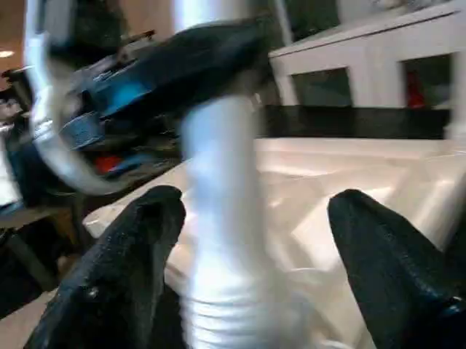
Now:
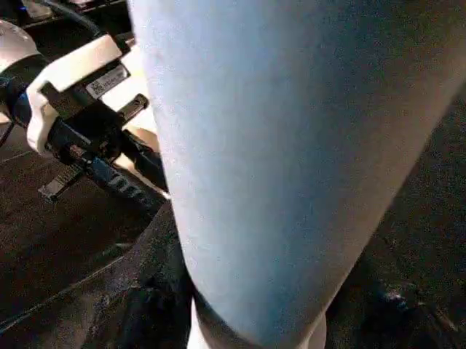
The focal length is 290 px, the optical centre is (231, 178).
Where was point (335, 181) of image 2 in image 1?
out of view
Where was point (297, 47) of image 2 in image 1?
out of view
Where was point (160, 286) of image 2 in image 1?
on the gripper
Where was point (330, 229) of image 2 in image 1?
out of view
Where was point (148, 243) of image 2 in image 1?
on the gripper
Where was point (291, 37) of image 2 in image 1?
out of view
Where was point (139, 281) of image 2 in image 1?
on the gripper
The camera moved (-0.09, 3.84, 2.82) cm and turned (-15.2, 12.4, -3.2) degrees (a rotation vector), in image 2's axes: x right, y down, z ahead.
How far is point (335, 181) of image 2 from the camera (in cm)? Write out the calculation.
Same point in image 1: out of view, so can't triangulate
Estimated depth: about 4.8 cm
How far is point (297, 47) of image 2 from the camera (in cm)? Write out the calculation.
Same point in image 1: out of view, so can't triangulate
Estimated depth: about 3.6 cm
